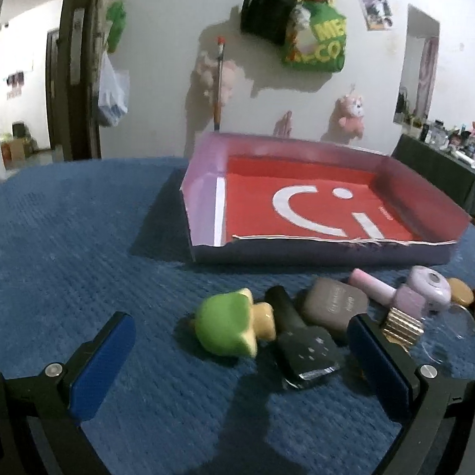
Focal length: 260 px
[INFO] true width of the green toy at (229, 322) (millimeters): 46
[INFO] the green toy at (229, 322) vs the blue carpet-like cloth at (67, 245) farther: blue carpet-like cloth
